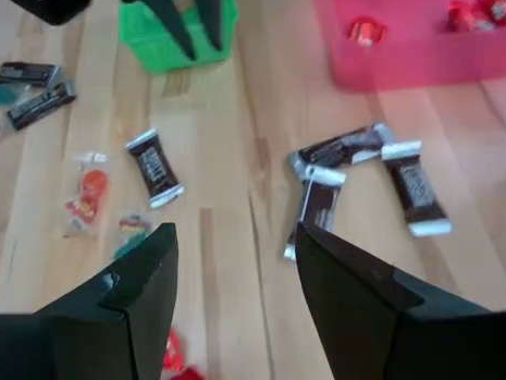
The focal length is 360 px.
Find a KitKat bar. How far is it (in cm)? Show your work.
Pixel: (426, 216)
Endpoints: (398, 143), (432, 235)
Apparent size = sqrt((432 - 398)^2 + (235 - 143)^2) = 98 px
Physical size ≈ 7.8 cm
Depth = focal length * physical size / apparent size = 360 * 7.8 / 98 = 28.7 cm
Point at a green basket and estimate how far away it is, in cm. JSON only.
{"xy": [150, 53], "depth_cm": 34.7}
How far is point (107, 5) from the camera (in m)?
0.444
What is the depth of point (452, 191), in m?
0.281
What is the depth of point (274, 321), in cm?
25.5
